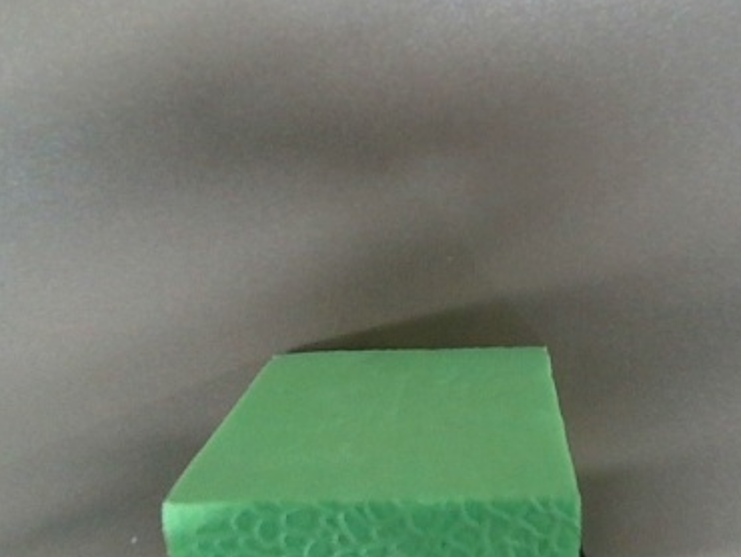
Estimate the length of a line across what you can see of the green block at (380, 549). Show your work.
Physical size ≈ 6.0 cm
Edges: (169, 549), (577, 549)
Size in the image = 577 - 169 = 408 px
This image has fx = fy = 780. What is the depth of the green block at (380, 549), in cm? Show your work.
Distance = focal length × physical size / size in the image = 780 × 6.0 / 408 = 11.5 cm
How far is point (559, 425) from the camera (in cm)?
13.1
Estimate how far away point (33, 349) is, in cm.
17.1
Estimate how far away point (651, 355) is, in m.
0.166
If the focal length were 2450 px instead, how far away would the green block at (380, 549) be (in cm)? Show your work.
Distance = focal length × physical size / size in the image = 2450 × 6.0 / 408 = 36.0 cm
